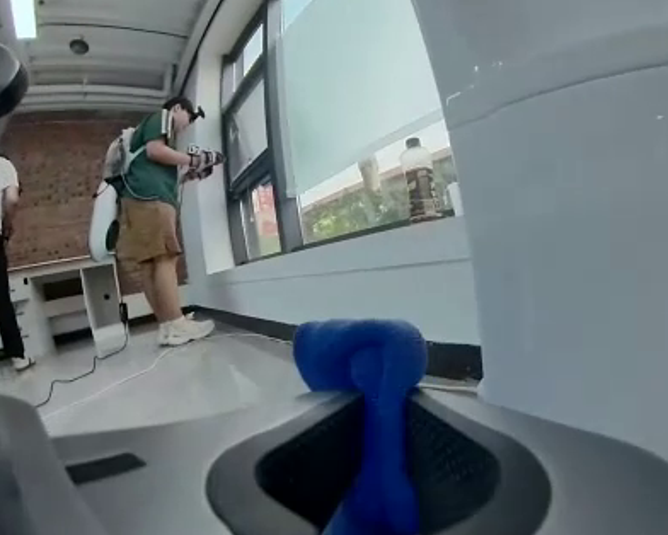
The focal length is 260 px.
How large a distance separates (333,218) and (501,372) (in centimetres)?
131.0

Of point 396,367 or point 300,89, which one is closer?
point 396,367

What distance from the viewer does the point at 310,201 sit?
4.972 feet

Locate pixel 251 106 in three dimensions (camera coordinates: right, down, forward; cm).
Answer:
(-74.4, -134.2, 199.3)

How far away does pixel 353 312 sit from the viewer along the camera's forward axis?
799 mm

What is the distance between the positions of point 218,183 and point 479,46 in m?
2.537

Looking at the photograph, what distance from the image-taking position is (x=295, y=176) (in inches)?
62.37

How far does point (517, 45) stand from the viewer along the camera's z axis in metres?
0.088

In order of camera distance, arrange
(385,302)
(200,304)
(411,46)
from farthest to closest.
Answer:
(200,304), (411,46), (385,302)

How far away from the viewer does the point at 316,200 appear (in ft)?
4.849

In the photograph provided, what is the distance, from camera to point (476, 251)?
12.9 cm

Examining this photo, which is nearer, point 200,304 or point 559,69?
point 559,69

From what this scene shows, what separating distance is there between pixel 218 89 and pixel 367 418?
10.189 ft

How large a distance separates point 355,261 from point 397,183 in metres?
0.487

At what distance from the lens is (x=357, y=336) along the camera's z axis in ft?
0.346

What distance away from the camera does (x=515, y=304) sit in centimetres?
11.5

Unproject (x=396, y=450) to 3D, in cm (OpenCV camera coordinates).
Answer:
(2.4, 7.9, 9.5)
